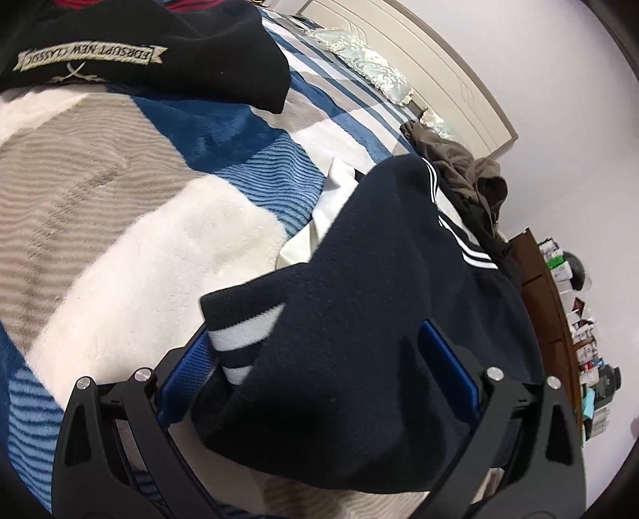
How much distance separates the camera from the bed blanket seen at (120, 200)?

10.8 cm.

